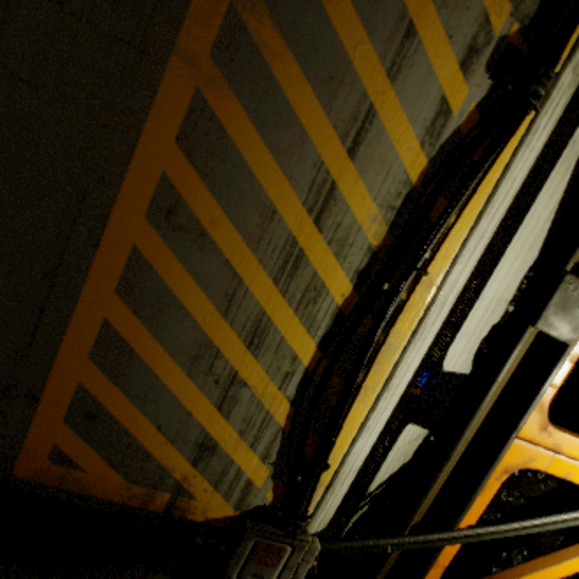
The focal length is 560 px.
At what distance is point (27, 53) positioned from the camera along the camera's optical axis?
315 centimetres

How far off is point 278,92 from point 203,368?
5.81 feet

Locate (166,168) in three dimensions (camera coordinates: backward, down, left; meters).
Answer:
(-3.40, -0.67, 0.69)

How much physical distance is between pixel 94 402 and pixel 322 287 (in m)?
1.66

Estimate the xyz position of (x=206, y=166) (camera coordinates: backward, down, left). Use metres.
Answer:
(-3.43, -0.69, 0.46)

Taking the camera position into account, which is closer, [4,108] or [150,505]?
[4,108]

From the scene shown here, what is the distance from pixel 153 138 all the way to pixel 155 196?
0.32 metres

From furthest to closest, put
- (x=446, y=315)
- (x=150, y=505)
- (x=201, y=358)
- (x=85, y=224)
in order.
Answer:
(x=446, y=315) → (x=150, y=505) → (x=201, y=358) → (x=85, y=224)

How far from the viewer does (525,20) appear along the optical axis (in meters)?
3.47

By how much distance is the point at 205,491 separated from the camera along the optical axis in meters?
4.05

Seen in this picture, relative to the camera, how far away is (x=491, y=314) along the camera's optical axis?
5692mm

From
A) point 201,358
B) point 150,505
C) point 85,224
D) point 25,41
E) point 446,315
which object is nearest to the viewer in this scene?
point 25,41

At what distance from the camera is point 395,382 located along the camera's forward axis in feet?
13.5

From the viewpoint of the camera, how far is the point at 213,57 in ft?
10.7

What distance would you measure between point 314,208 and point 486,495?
289 centimetres

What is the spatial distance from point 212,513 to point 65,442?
1154mm

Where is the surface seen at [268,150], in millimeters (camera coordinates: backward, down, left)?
(-3456, -799, 109)

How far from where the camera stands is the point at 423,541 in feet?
14.8

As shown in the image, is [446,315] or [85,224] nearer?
[85,224]

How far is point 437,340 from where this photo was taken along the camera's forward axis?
4.48 metres

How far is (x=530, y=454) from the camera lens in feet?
14.7

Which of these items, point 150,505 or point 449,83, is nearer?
point 449,83

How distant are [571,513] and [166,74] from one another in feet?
15.4
